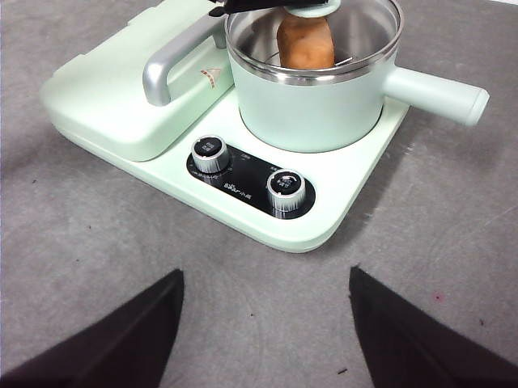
Does going left move the gripper away from the steamer seen at (311,108)? (Y/N)

Y

How should the gripper move laterally to line up with the orange-brown potato seen at (306,43): to the right or to the left?

Right

Compared to the orange-brown potato seen at (306,43), which way vertically is the steamer seen at (311,108) in the image, down or up?

Down

